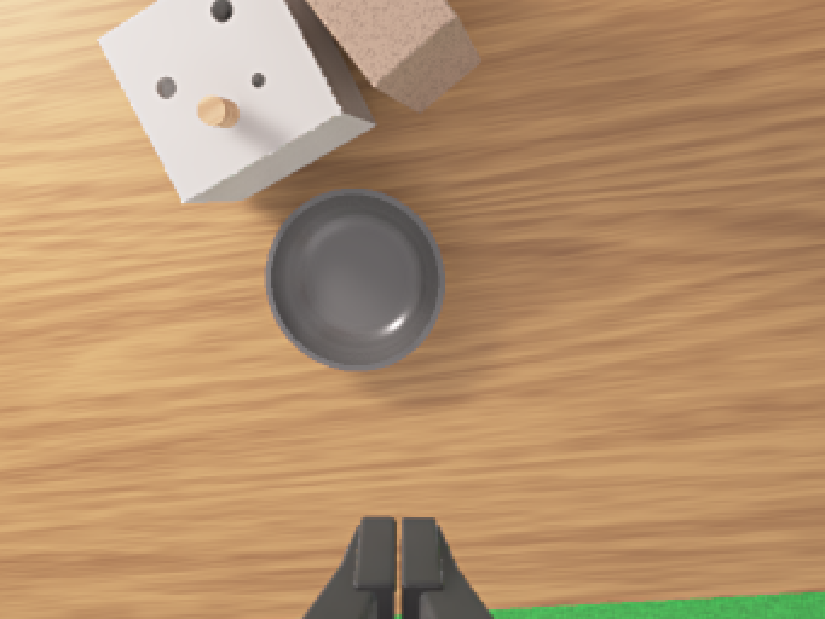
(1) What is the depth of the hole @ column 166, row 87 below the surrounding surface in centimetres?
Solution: 0.6
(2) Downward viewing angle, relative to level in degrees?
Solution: 79
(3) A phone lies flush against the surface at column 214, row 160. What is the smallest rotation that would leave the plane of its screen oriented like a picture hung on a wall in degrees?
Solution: 90
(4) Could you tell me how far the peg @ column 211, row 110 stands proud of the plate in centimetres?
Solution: 1.7
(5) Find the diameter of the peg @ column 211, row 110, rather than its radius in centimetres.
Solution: 1.2
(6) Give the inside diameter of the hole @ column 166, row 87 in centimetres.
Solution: 0.9
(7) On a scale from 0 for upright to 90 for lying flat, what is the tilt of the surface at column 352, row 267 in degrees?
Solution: 90
